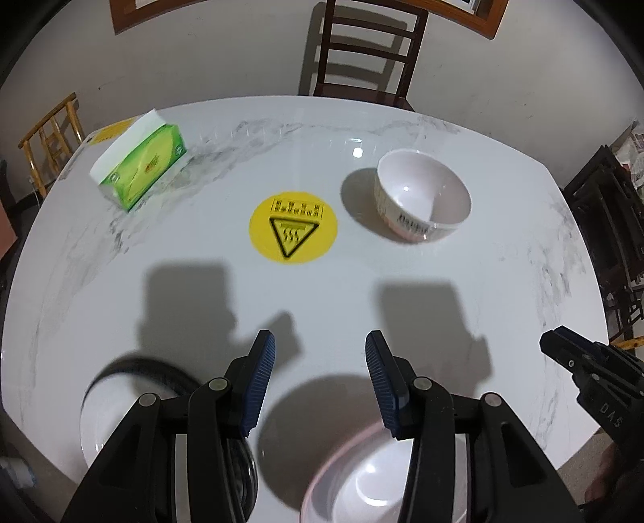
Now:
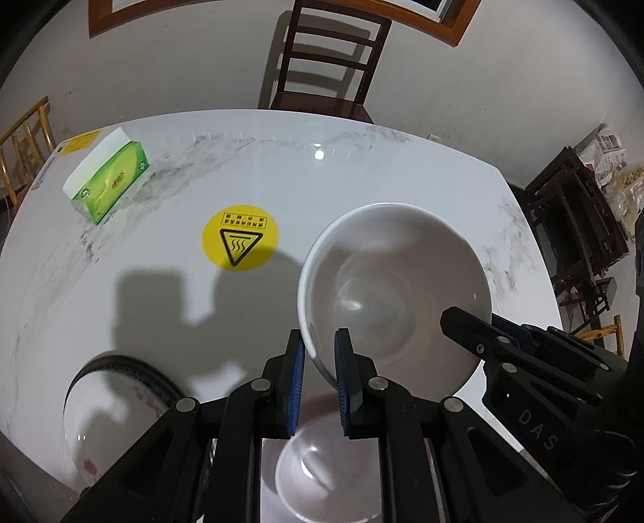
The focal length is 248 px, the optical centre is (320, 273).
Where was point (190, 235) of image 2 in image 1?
[234, 223]
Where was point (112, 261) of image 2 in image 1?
[143, 250]
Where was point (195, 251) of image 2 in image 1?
[240, 241]
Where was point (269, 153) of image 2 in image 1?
[320, 138]
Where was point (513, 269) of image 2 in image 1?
[567, 271]
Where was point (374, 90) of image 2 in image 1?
[415, 83]
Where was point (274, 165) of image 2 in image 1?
[327, 150]
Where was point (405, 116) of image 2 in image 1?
[446, 111]
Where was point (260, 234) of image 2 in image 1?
[316, 223]
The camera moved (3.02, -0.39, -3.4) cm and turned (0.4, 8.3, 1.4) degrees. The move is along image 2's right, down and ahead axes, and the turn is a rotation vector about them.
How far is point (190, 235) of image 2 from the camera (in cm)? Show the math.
Same point in image 1: (234, 223)
Lens distortion: too large to triangulate
Estimated depth ≈ 28.4 cm
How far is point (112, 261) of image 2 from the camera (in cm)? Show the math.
Same point in image 1: (143, 250)
Lens distortion: too large to triangulate
Estimated depth ≈ 24.3 cm
